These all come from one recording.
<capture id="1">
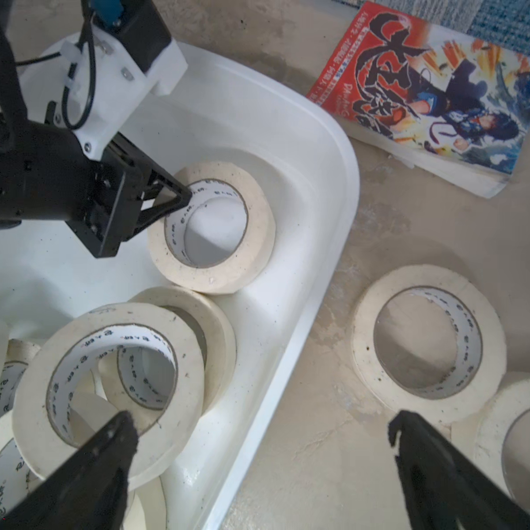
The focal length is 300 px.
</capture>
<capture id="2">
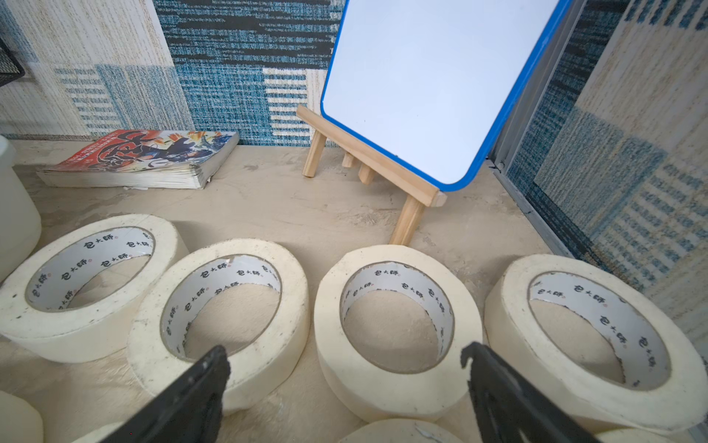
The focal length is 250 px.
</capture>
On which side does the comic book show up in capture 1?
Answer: right
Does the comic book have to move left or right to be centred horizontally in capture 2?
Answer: right
